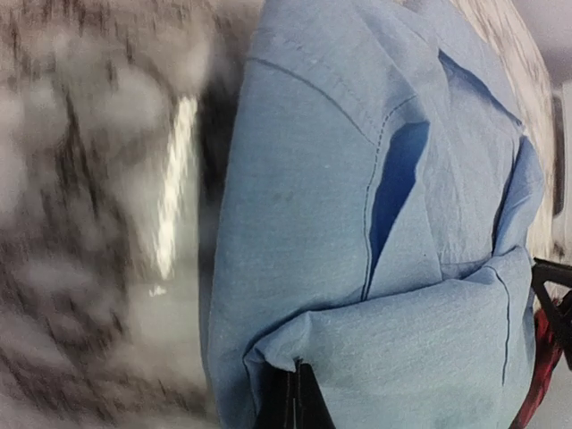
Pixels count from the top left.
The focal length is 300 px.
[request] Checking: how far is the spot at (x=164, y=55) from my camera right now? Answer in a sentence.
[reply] The picture puts the spot at (x=164, y=55) at a depth of 7.2 centimetres.
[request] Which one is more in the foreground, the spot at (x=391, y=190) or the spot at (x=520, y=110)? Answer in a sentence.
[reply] Between the spot at (x=520, y=110) and the spot at (x=391, y=190), the nearer to the camera turns out to be the spot at (x=391, y=190).
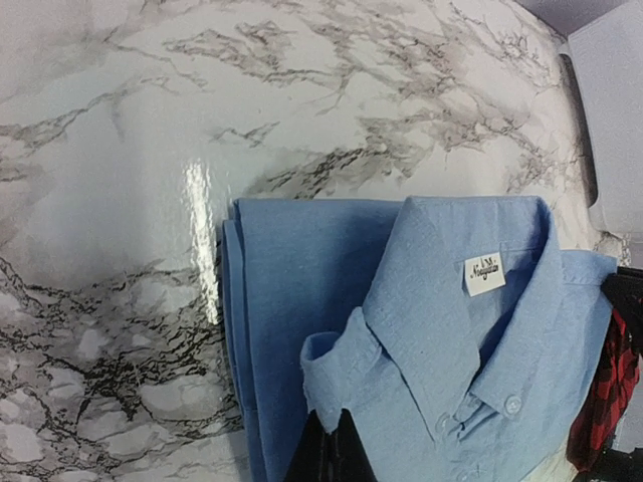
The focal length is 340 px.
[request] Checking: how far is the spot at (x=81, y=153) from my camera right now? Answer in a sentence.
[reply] The picture puts the spot at (x=81, y=153) at a depth of 12.0 centimetres.
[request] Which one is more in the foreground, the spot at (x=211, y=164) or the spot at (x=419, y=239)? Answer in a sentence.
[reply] Between the spot at (x=419, y=239) and the spot at (x=211, y=164), the nearer to the camera turns out to be the spot at (x=419, y=239).
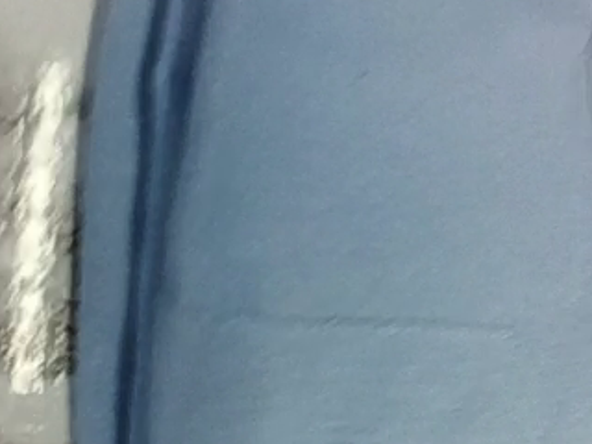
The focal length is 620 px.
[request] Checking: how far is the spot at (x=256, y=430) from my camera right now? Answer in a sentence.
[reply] The picture puts the spot at (x=256, y=430) at a depth of 11.5 centimetres.
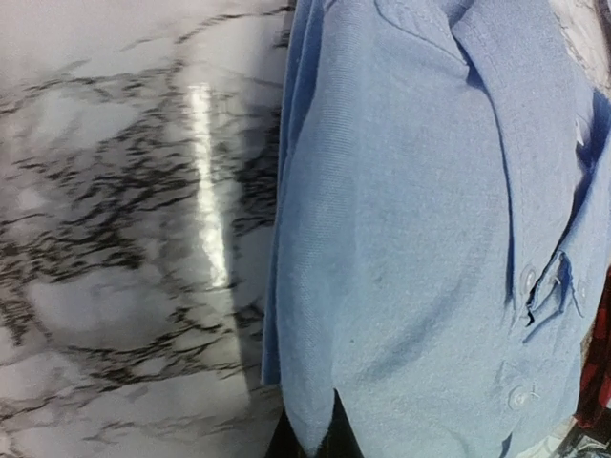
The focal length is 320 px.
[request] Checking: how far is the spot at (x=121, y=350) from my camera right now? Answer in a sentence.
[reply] The picture puts the spot at (x=121, y=350) at a depth of 7.2 centimetres.
